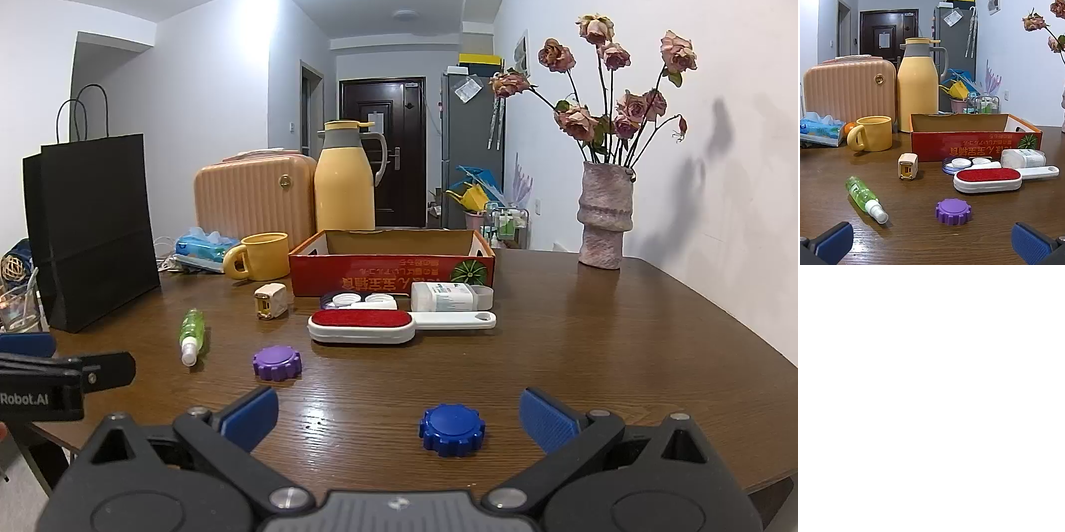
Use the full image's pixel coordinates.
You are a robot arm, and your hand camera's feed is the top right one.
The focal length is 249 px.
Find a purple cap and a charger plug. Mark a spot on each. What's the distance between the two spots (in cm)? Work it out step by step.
Purple cap: pixel (952, 211), depth: about 35.7 cm
Charger plug: pixel (908, 167), depth: about 48.4 cm
Difference in the image plane: about 10.0 cm
Depth difference = 48.4 - 35.7 = 12.7 cm
Distance = sqrt(difference in the image plane^2 + depth difference^2) = sqrt(10.0^2 + 12.7^2) = 16.2 cm
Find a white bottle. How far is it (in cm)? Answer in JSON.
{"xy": [1024, 158], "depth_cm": 49.4}
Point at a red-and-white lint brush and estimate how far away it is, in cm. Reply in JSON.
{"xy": [987, 179], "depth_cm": 43.1}
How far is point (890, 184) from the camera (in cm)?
47.3
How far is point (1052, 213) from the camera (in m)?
0.38
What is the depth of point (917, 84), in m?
0.75
